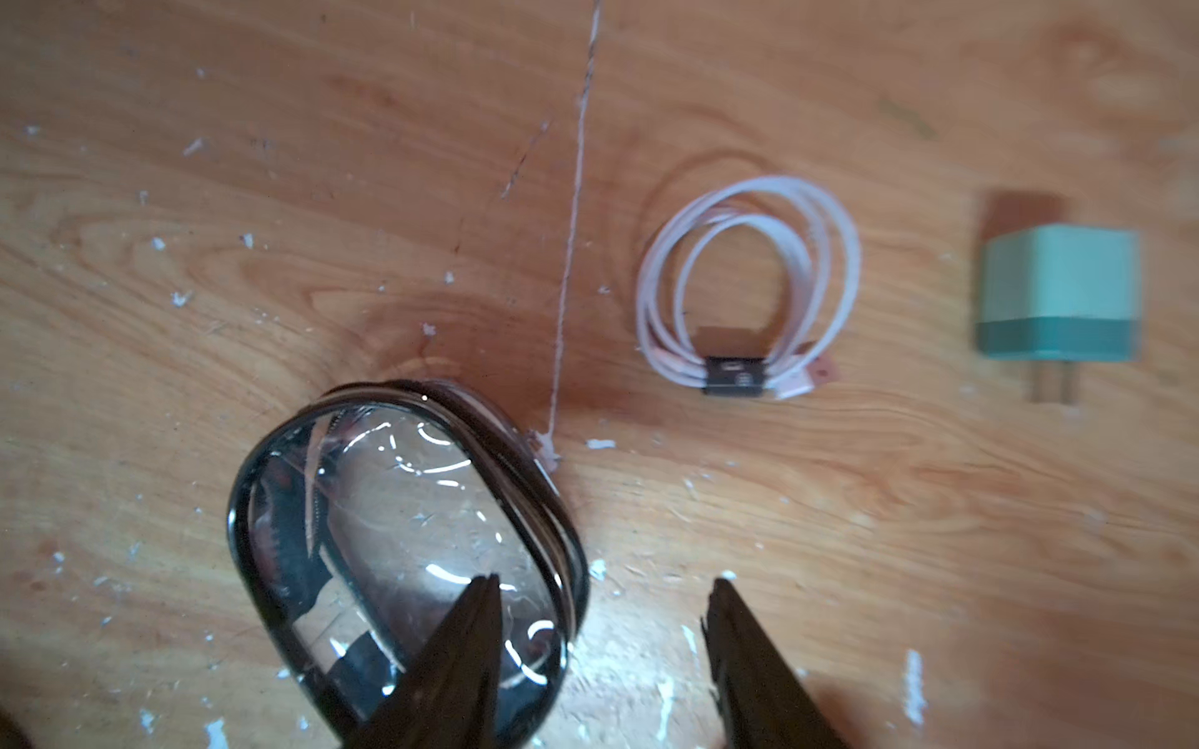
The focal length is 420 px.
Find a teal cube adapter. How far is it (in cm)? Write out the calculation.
Location: (1059, 294)
Endpoints: (1057, 360), (1064, 224)
Span in the image = sqrt((1064 - 1057)^2 + (360 - 224)^2) = 136 px
Physical span ≈ 4.7 cm
Depth = focal length * physical span / span in the image = 420 * 4.7 / 136 = 14.5 cm
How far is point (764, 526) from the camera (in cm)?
16.0
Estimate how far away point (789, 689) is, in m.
0.07
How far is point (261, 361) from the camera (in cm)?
13.9
